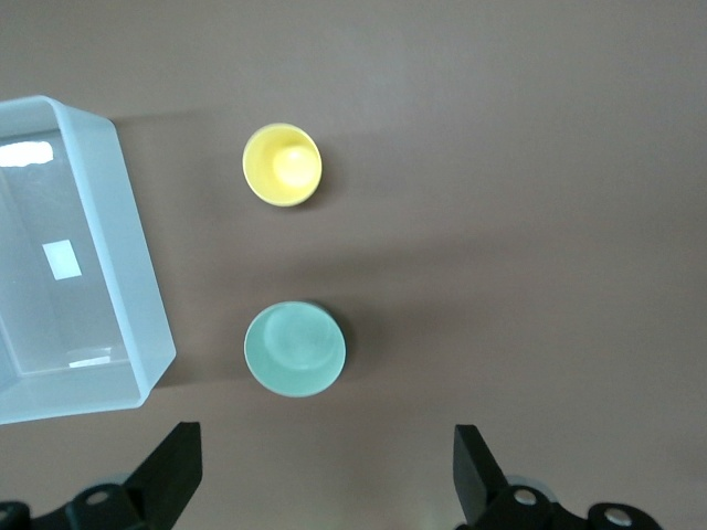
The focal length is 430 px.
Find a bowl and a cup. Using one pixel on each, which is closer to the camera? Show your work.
Bowl: at (295, 349), depth ≈ 54.9 cm
Cup: at (282, 165), depth ≈ 48.8 cm
Depths: 48.8 < 54.9
Closer: cup
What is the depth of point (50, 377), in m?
0.550
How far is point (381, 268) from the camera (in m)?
0.526
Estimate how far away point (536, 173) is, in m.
0.487
